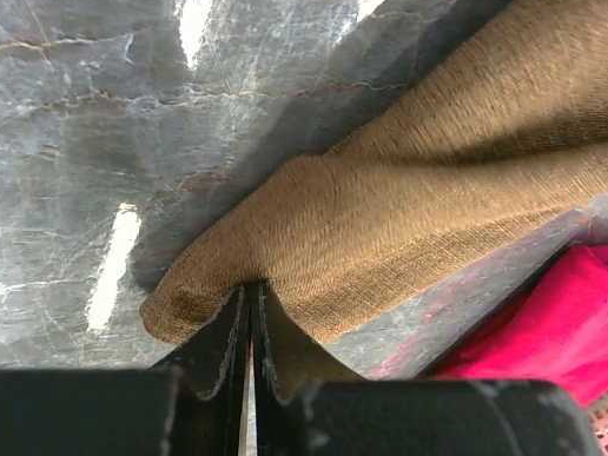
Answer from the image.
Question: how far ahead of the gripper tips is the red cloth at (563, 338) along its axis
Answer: Approximately 1.3 inches

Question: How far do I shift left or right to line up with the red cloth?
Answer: 6.7 inches to the right

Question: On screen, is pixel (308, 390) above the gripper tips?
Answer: No

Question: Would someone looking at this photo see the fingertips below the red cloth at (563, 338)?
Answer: No

